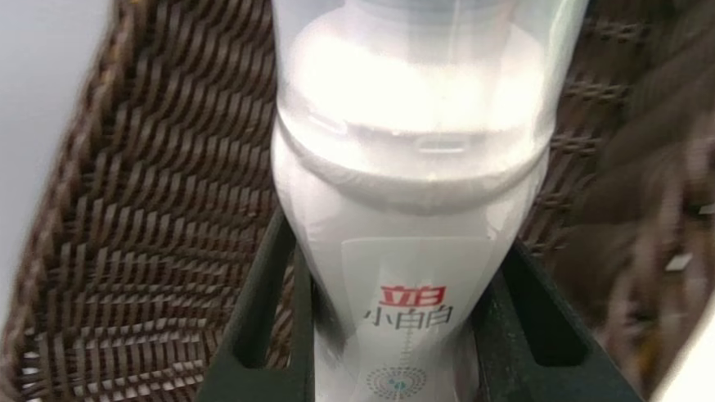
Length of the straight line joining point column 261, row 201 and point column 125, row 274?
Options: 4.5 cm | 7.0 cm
7.0 cm
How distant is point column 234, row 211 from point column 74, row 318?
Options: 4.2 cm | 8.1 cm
8.1 cm
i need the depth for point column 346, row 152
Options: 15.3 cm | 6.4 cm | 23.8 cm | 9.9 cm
9.9 cm
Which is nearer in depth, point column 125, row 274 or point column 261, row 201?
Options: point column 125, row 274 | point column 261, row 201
point column 125, row 274
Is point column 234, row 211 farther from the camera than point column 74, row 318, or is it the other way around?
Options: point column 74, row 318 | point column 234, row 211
point column 234, row 211
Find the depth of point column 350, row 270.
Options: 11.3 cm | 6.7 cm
11.3 cm
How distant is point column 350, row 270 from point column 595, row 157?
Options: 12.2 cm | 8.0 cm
12.2 cm
